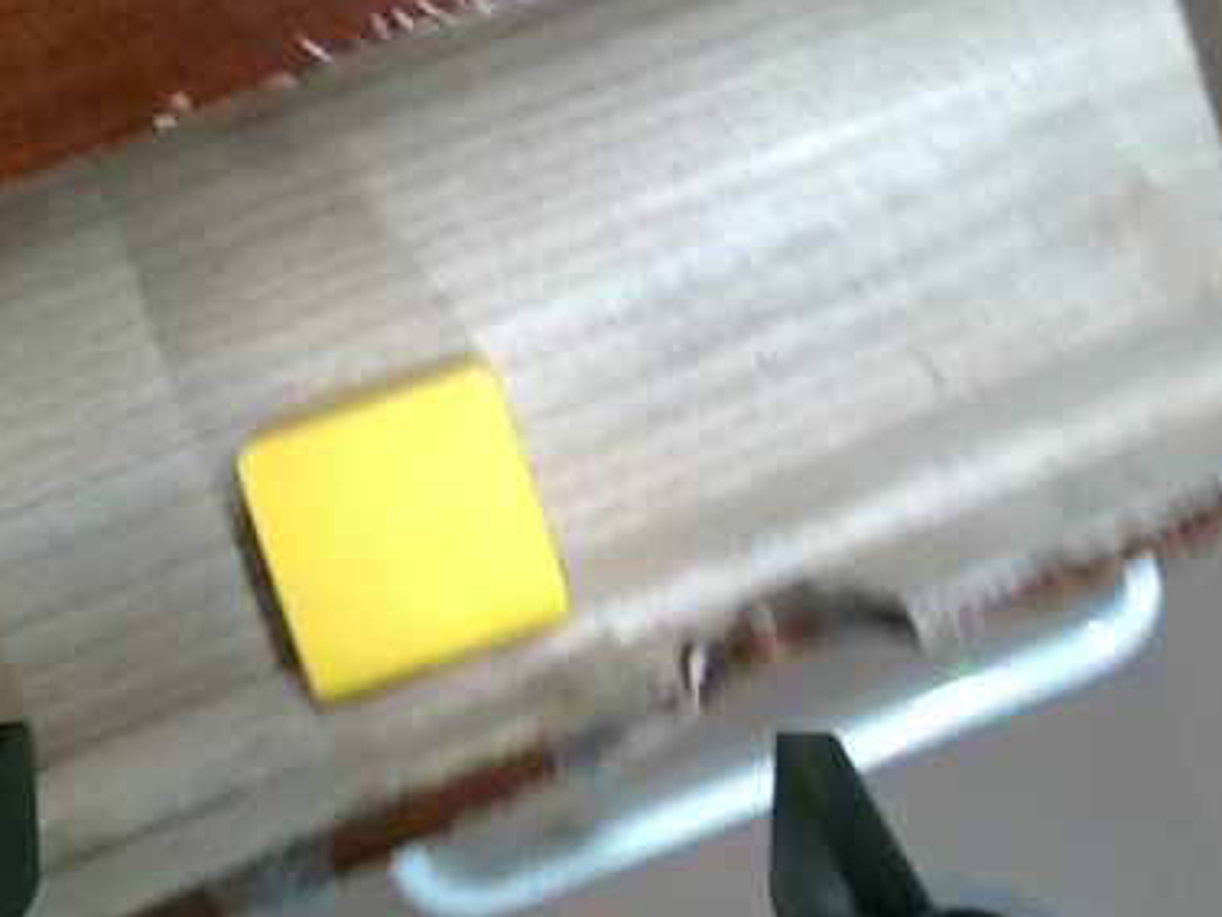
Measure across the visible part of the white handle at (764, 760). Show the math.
Actual size ≈ 16.2 cm
Endpoints: (410, 901), (1159, 603)
Apparent size = √((1159 − 410)² + (901 − 603)²) = 806 px
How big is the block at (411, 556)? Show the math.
Actual size ≈ 5.0 cm
Endpoints: (354, 393), (447, 657)
Apparent size = √((447 − 354)² + (657 − 393)²) = 280 px
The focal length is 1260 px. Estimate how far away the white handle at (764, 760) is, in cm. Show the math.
Depth = focal length × actual size ÷ apparent size = 1260 × 16.2 ÷ 806 = 25.3 cm
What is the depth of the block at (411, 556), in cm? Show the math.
Depth = focal length × actual size ÷ apparent size = 1260 × 5.0 ÷ 280 = 22.5 cm
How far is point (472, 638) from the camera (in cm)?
22.5
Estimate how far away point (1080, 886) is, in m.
0.41
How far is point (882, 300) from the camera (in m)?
0.28
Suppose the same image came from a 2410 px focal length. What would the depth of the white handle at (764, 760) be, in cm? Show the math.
Depth = focal length × actual size ÷ apparent size = 2410 × 16.2 ÷ 806 = 48.4 cm
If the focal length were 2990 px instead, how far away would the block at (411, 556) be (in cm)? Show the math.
Depth = focal length × actual size ÷ apparent size = 2990 × 5.0 ÷ 280 = 53.4 cm
